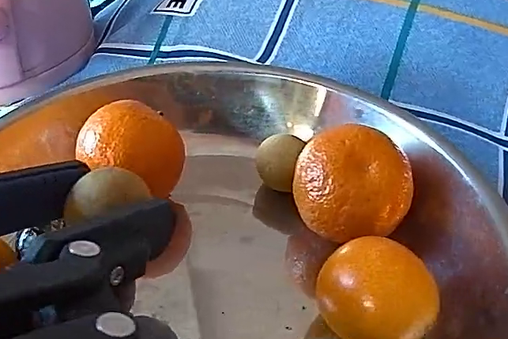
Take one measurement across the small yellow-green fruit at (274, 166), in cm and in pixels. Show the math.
Actual size ≈ 2.5 cm
Endpoints: (269, 188), (284, 133)
Size in pixels = √((284 − 269)² + (188 − 133)²) = 57 px
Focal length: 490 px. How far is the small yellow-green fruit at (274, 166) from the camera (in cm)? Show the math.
Distance from the camera = focal length × actual size ÷ size in pixels = 490 × 2.5 ÷ 57 = 21.5 cm
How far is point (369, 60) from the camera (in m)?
0.284
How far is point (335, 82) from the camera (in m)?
0.225
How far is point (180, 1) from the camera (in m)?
0.307
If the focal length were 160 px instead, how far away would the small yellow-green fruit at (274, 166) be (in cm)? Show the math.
Distance from the camera = focal length × actual size ÷ size in pixels = 160 × 2.5 ÷ 57 = 7.0 cm
